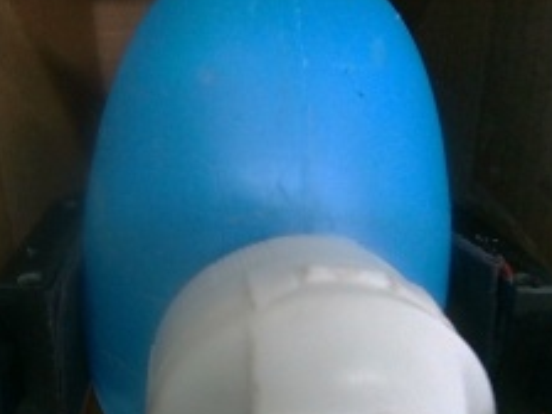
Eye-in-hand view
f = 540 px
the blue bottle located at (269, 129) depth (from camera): 0.072 metres
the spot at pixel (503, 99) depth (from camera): 0.085 metres
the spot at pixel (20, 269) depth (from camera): 0.068 metres
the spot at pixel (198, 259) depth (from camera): 0.071 metres
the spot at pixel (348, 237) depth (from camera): 0.073 metres
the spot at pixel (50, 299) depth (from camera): 0.065 metres
